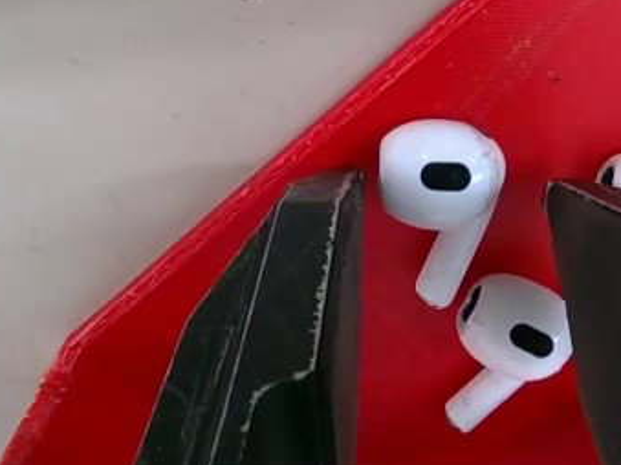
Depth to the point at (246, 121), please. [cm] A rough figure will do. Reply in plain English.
Looking through the camera, the point at (246, 121) is about 10 cm away.
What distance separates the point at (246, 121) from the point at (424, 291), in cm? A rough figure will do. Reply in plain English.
The direct distance between the point at (246, 121) and the point at (424, 291) works out to 4 cm.
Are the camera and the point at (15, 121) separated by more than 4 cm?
Yes.
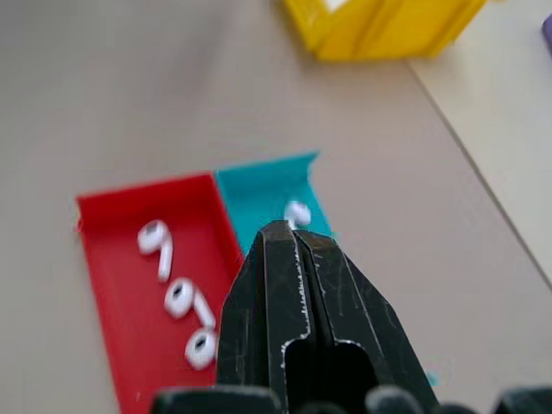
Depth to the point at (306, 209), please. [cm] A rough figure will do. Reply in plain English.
Looking through the camera, the point at (306, 209) is about 24 cm away.
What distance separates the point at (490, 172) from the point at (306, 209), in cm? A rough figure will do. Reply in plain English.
The direct distance between the point at (490, 172) and the point at (306, 209) works out to 19 cm.
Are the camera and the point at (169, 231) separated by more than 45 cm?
No.
